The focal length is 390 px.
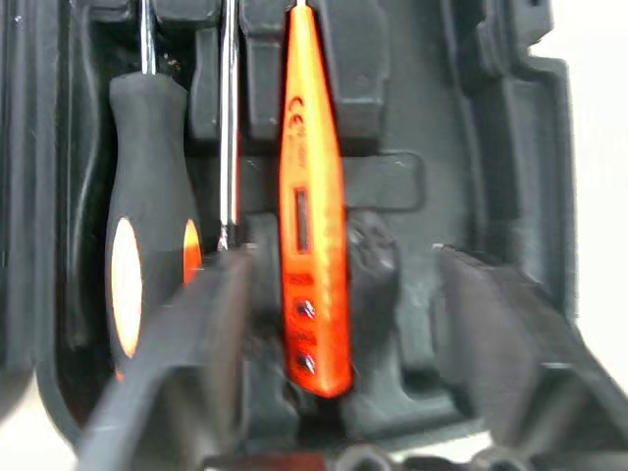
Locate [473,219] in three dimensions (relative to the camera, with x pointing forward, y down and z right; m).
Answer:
(0.127, -0.006, 0.053)

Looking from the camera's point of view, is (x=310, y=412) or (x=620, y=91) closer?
(x=310, y=412)

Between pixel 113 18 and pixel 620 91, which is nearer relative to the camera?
pixel 113 18

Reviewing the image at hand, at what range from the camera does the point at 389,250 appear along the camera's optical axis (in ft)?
0.352

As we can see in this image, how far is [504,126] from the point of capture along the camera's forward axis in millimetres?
118

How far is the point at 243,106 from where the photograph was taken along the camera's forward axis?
4.26 inches

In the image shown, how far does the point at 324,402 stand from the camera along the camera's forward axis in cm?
10.1

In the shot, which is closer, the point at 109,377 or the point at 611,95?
the point at 109,377

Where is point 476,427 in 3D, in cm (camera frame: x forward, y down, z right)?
(10.0, 4.9, 4.3)

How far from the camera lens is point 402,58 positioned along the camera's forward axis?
0.424 ft

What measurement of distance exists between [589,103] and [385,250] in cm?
11.0

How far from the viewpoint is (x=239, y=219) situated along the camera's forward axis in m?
0.105

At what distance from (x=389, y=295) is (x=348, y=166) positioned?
0.043 metres

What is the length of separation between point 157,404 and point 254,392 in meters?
0.046

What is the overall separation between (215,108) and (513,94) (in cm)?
8.8

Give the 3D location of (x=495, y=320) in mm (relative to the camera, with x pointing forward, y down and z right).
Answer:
(72, 15, 34)

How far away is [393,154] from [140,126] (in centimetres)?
7.5

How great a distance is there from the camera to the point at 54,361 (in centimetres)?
8.7

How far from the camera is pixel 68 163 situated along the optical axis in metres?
0.093

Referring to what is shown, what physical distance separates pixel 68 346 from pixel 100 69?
7.0 centimetres

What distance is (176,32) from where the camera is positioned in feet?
0.345
